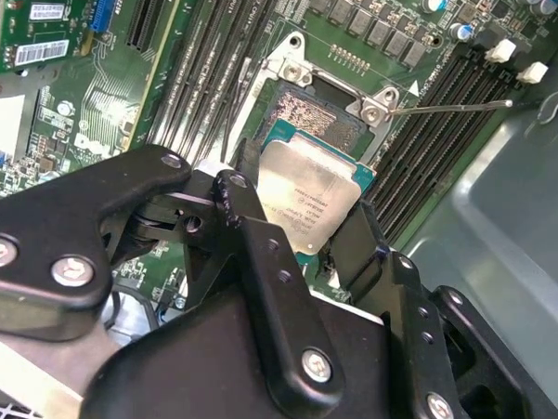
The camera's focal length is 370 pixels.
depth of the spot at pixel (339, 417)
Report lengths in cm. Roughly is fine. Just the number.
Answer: 6
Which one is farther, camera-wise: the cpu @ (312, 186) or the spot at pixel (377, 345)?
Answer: cpu @ (312, 186)
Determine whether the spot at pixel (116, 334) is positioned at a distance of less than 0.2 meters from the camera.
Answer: no
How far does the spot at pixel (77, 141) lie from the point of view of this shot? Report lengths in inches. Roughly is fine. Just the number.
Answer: 8
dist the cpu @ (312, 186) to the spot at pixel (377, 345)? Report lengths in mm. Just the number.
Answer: 71
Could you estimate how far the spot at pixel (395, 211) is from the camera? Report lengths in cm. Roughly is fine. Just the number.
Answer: 22
